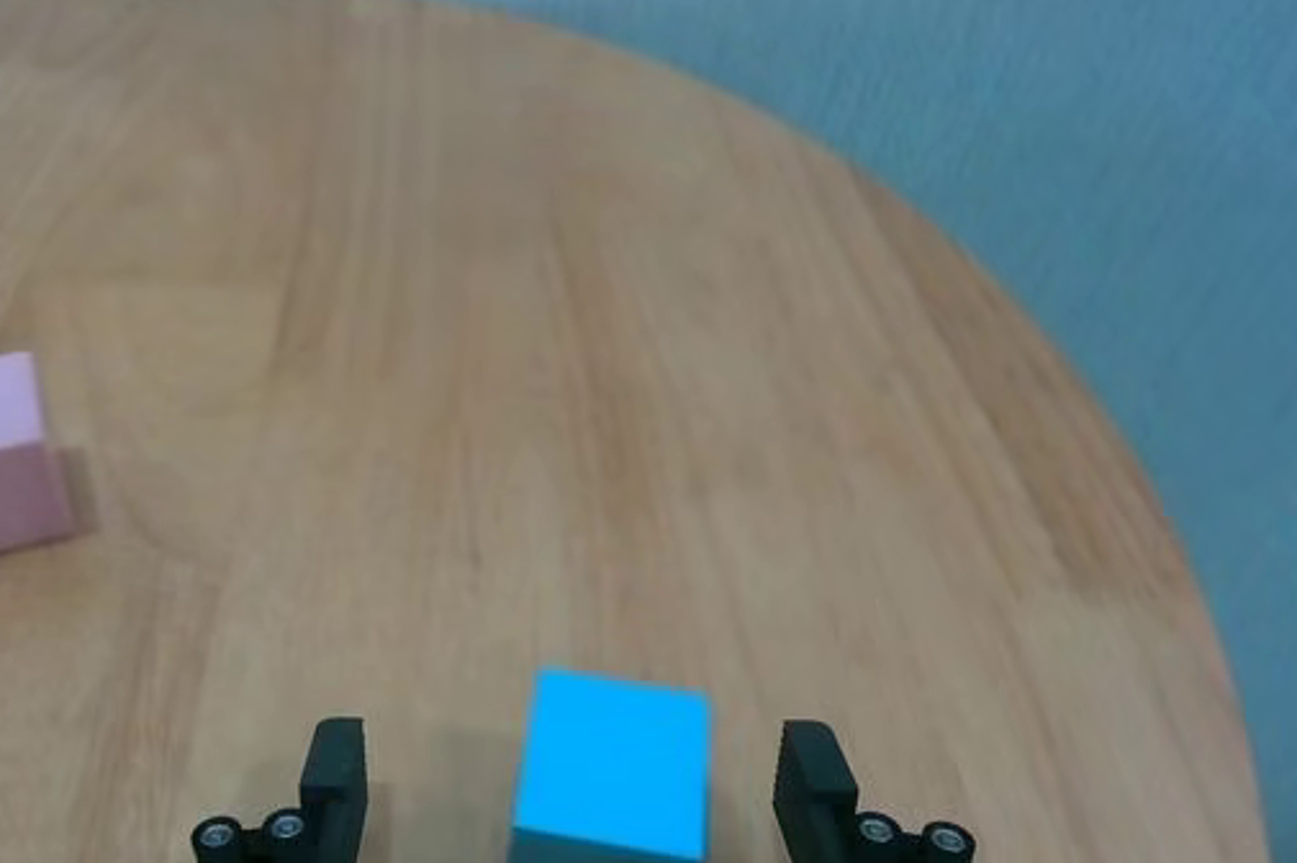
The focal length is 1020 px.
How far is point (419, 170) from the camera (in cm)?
35.0
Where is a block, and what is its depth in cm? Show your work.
Position in the image: (617, 751)
Edge pixels: (520, 785), (705, 816)
Size in pixels = √((705 − 520)² + (816 − 785)²) = 188 px
Physical size ≈ 3.0 cm
Depth = focal length × physical size / size in pixels = 1020 × 3.0 / 188 = 16.3 cm
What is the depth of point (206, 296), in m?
0.293
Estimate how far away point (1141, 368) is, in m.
0.509
